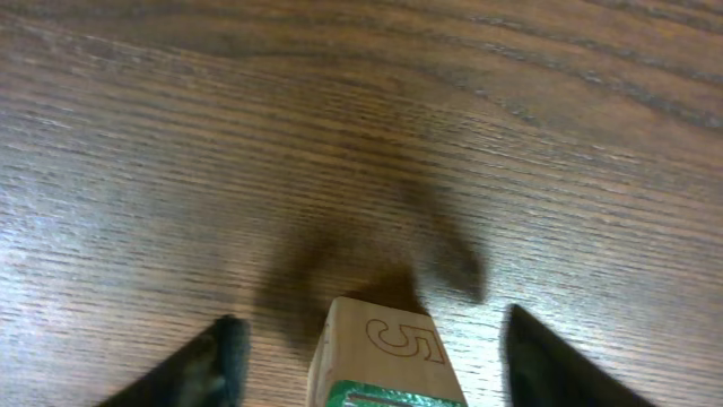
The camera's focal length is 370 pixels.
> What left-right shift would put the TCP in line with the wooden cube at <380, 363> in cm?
Right 0.5 centimetres
